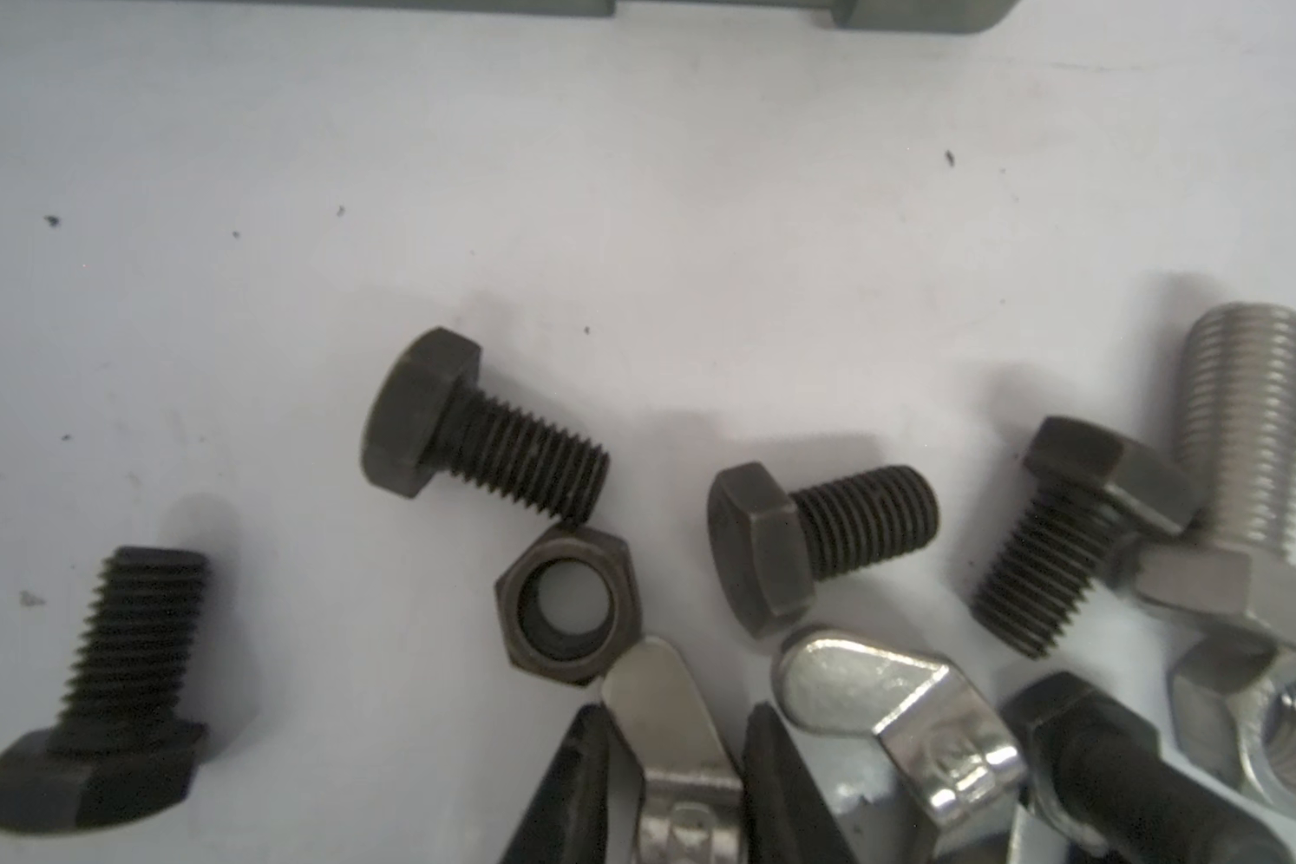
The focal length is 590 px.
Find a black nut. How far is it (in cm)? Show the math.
Pixel: (551, 652)
Edge pixels: (499, 613), (637, 596)
Size in pixels = √((637 − 499)² + (613 − 596)²) = 139 px
Physical size ≈ 2.1 cm
Depth = focal length × physical size / size in pixels = 590 × 2.1 / 139 = 8.9 cm
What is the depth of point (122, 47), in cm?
10.3
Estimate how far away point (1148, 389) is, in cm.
10.5
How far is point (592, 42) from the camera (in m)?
0.11
